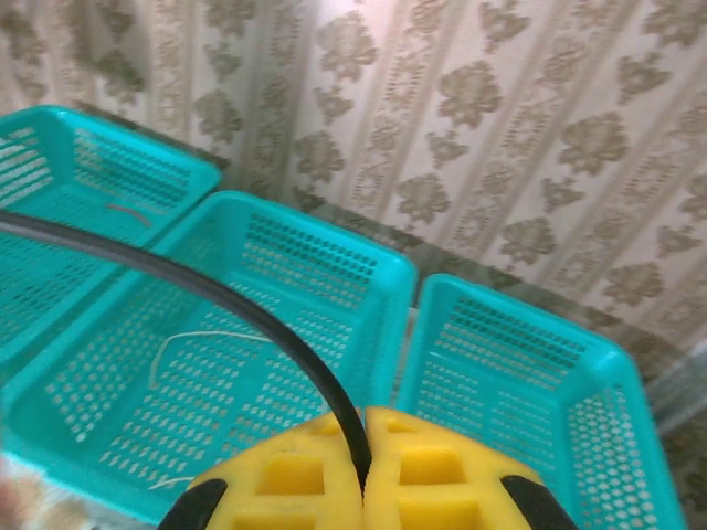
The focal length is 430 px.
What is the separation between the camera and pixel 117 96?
0.575 meters

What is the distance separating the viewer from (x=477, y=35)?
42.3cm

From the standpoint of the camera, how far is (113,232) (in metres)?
0.566

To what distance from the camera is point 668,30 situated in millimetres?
381

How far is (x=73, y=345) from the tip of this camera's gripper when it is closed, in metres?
0.328

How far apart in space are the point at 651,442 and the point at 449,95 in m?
0.406

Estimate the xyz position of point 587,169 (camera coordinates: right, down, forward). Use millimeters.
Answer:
(252, -104, 468)

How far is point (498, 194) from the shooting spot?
512mm

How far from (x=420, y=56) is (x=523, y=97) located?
11.5 cm

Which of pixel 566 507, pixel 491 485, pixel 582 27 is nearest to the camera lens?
pixel 491 485

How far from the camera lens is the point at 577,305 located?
22.42 inches

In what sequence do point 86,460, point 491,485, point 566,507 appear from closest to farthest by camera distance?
point 491,485
point 86,460
point 566,507

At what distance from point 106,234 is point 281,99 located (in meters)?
0.289

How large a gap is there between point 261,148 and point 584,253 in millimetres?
428

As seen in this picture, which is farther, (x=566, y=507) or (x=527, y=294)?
(x=527, y=294)

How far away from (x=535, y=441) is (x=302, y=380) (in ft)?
0.933

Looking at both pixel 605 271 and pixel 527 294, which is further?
pixel 527 294

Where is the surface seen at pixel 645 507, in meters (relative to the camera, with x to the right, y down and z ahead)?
(0.261, 0.219, 0.385)

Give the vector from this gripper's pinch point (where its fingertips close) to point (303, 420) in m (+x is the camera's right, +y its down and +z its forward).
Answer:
(-0.057, 0.127, 0.356)

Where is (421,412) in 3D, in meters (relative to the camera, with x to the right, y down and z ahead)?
(0.074, 0.170, 0.495)

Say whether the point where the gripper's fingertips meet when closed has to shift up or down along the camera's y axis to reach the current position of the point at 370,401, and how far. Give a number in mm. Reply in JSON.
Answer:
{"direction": "down", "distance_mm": 84}

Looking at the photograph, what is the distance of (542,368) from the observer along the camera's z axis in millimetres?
549

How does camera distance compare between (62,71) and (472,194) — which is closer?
(472,194)

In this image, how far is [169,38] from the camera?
1.669 feet

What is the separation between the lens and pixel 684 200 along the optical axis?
18.06 inches

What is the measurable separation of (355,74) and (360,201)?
0.517 feet

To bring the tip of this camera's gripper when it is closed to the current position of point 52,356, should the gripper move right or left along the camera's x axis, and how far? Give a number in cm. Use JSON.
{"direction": "left", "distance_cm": 22.9}
